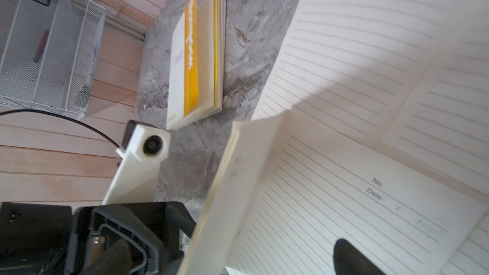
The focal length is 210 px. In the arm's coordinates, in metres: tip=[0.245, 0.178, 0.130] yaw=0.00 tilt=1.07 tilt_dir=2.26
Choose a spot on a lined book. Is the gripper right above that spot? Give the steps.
Lined book: pixel (387, 151)
Where the gripper would land: (348, 228)
Error right in the picture ≈ 0.036 m
Error up in the picture ≈ 0.055 m
Picture right, in the arm's axes = (cos(yaw), sin(yaw)) = (cos(0.00), sin(0.00)) = (1.000, 0.000)
Picture up, in the arm's axes = (-sin(yaw), cos(yaw)) = (0.000, 1.000)
Move = error right × picture right + error up × picture up = 0.036 × (1.000, 0.000) + 0.055 × (0.000, 1.000) = (0.036, 0.055) m
Target = tip + move = (0.245, 0.178) + (0.036, 0.055) = (0.281, 0.233) m
Distance to move = √(0.036² + 0.055²) = 0.066 m
Lined up (within 0.02 m)? 0.066 ≥ 0.02, so no
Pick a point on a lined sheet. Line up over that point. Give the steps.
Lined sheet: pixel (381, 8)
Where the gripper would land: (348, 228)
Error right in the picture ≈ 0.051 m
Error up in the picture ≈ 0.169 m
Picture right, in the arm's axes = (cos(yaw), sin(yaw)) = (cos(0.00), sin(0.00)) = (1.000, 0.000)
Picture up, in the arm's axes = (-sin(yaw), cos(yaw)) = (0.000, 1.000)
Move = error right × picture right + error up × picture up = 0.051 × (1.000, 0.000) + 0.169 × (0.000, 1.000) = (0.051, 0.169) m
Target = tip + move = (0.245, 0.178) + (0.051, 0.169) = (0.296, 0.347) m
Distance to move = √(0.051² + 0.169²) = 0.177 m
Lined up to begin with (within 0.02 m)? 0.177 ≥ 0.02, so no
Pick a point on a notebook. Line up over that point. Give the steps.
Notebook: pixel (195, 91)
Where the gripper would land: (348, 228)
Error right in the picture ≈ -0.181 m
Error up in the picture ≈ 0.167 m
Picture right, in the arm's axes = (cos(yaw), sin(yaw)) = (cos(0.00), sin(0.00)) = (1.000, 0.000)
Picture up, in the arm's axes = (-sin(yaw), cos(yaw)) = (0.000, 1.000)
Move = error right × picture right + error up × picture up = -0.181 × (1.000, 0.000) + 0.167 × (0.000, 1.000) = (-0.181, 0.167) m
Target = tip + move = (0.245, 0.178) + (-0.181, 0.167) = (0.064, 0.345) m
Distance to move = √((-0.181)² + 0.167²) = 0.246 m
Lined up to begin with (within 0.02 m)? 0.246 ≥ 0.02, so no
